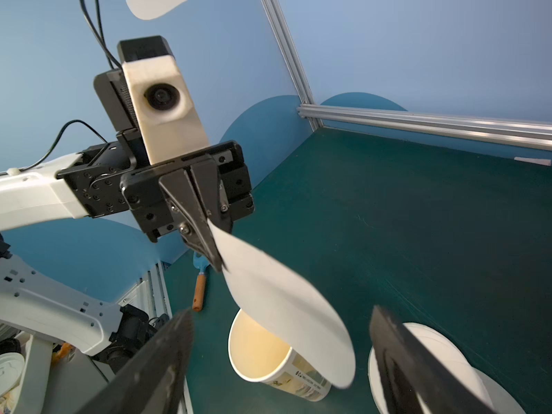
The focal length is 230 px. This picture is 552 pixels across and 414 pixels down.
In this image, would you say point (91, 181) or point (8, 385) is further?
point (8, 385)

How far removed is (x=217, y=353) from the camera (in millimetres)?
479

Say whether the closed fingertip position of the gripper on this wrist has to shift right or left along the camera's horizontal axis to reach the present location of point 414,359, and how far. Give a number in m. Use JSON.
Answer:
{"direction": "right", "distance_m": 0.040}

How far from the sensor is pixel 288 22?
720 mm

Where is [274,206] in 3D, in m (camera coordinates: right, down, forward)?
(-0.003, -0.003, 0.714)

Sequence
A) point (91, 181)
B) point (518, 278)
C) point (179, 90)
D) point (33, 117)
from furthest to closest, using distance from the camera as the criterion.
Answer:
point (33, 117) > point (518, 278) > point (91, 181) > point (179, 90)

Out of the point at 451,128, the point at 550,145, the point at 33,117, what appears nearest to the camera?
the point at 550,145

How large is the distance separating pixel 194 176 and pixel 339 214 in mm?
460

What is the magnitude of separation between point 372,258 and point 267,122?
574 mm

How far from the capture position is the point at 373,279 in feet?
1.43

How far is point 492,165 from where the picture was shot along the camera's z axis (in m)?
0.48

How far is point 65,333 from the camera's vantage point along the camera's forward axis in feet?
1.24

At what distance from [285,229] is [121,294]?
598mm

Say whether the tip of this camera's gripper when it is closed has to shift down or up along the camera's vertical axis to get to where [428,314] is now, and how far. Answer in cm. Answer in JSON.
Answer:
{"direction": "down", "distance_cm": 10.6}

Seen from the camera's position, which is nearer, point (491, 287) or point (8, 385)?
point (491, 287)

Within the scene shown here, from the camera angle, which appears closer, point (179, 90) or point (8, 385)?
point (179, 90)

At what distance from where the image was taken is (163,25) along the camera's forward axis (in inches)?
23.94

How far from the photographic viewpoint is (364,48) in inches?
22.78

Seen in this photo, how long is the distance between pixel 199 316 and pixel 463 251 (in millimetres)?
560

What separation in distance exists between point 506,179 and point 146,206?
0.61m

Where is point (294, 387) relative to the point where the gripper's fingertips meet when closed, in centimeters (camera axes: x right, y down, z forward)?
(2.2, 15.4, 18.9)

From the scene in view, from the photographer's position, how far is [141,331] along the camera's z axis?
1.491 ft

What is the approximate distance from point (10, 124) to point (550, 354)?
1039mm

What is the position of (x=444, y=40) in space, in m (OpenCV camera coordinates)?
(0.327, -0.301, 0.440)

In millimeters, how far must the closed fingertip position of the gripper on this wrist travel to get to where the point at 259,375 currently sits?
206

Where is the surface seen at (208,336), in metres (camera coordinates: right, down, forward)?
(-0.148, 0.264, 0.517)

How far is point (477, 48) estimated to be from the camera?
1.328ft
